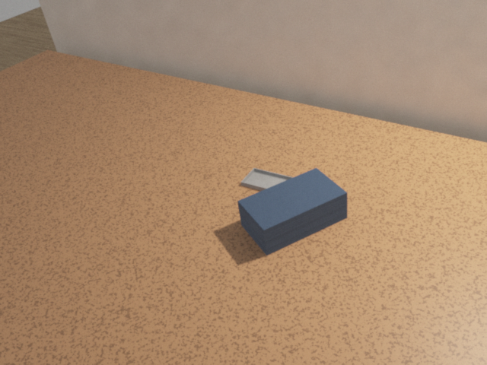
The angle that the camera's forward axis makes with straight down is 54 deg.
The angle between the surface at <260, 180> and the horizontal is 0 deg.
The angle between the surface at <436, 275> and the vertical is 90 deg.
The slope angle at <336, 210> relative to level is 90 deg.
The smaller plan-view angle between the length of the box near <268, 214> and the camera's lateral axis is 28 deg.
